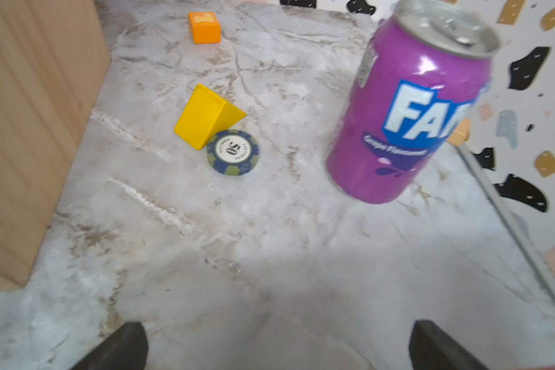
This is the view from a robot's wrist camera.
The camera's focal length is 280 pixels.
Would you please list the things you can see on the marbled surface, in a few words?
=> Purple can, poker chip, yellow block, orange block, wooden object
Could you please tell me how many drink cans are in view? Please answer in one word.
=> One
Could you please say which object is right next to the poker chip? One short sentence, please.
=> The yellow block is right next to the poker chip.
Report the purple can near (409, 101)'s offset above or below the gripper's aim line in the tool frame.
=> up by 5.6 centimeters
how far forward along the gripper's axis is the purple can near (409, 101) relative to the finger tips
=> 7.9 centimeters
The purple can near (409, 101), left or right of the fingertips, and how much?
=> right by 6.4 centimeters
